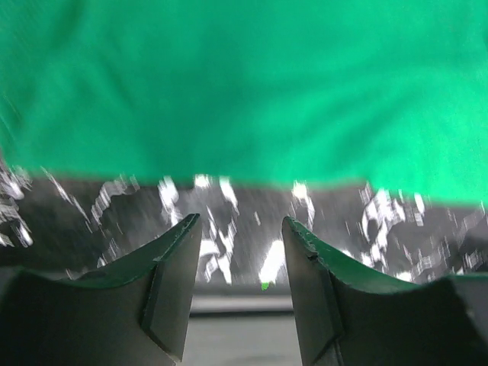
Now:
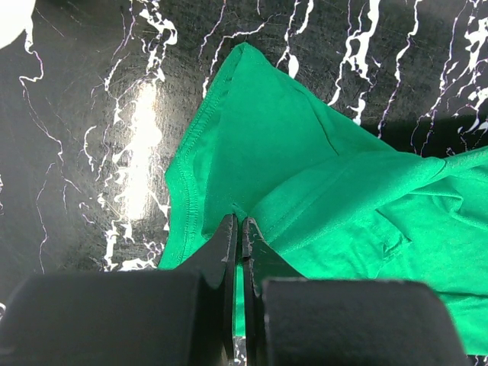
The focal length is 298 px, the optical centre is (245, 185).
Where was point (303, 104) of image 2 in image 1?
out of view
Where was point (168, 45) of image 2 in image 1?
out of view
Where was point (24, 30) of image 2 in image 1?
out of view
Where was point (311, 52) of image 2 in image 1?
out of view
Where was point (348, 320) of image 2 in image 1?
on the gripper
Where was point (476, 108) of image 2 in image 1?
out of view
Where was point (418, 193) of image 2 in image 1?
out of view
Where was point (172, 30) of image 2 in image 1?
out of view
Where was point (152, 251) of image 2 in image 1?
out of view
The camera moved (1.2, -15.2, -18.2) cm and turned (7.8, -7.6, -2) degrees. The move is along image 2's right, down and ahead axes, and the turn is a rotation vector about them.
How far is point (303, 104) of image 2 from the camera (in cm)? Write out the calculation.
Match in image 1: out of view, so can't triangulate
Depth ≈ 25.2 cm
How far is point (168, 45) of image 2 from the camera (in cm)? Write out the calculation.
Match in image 1: out of view, so can't triangulate
Depth ≈ 22.7 cm
